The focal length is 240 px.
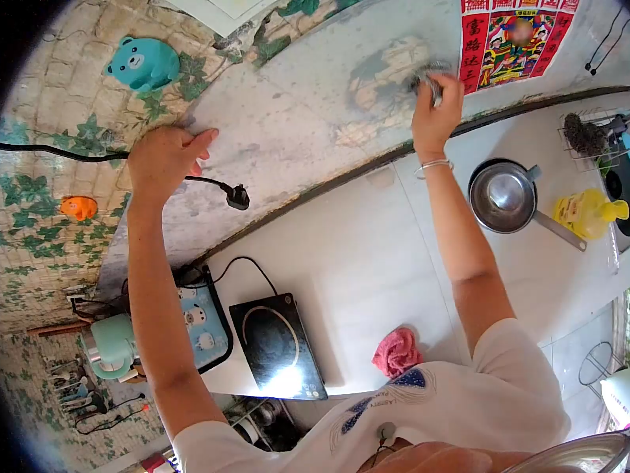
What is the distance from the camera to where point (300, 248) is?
2.337ft

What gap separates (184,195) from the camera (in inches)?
15.58

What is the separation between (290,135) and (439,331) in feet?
1.846

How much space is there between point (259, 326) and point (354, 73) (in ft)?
2.339

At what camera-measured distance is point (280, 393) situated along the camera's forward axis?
70.1 cm

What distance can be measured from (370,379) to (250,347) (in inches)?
16.25

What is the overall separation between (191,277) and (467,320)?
3.155 ft

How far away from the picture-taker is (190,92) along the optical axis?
195 millimetres

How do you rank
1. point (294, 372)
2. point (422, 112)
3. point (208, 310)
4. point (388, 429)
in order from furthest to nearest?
point (208, 310)
point (294, 372)
point (422, 112)
point (388, 429)

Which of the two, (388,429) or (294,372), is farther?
(294,372)

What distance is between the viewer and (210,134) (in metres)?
0.264

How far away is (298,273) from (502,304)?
56.2cm

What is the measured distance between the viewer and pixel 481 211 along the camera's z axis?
0.398m

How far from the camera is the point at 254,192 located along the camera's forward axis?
1.672 feet

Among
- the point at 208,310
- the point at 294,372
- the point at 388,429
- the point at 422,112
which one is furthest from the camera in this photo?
the point at 208,310

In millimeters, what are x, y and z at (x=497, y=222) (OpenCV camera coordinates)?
(361, -35, 386)

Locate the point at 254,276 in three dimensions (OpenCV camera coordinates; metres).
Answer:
(-0.222, 0.140, 0.853)

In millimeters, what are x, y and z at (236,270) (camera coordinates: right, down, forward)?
(-296, 124, 868)

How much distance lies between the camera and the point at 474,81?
0.941ft

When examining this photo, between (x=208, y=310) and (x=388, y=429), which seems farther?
(x=208, y=310)

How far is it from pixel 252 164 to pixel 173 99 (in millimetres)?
212

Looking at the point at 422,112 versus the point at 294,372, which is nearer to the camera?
the point at 422,112

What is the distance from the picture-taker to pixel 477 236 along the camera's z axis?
0.286 meters
